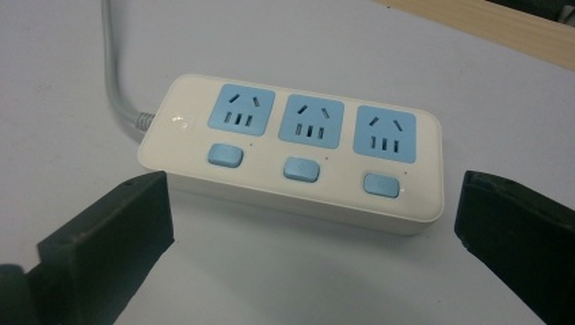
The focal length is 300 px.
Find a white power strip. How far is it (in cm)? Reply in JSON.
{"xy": [299, 153], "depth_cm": 16.0}
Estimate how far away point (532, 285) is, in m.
0.070
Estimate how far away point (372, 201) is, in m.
0.148
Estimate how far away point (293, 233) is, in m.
0.170
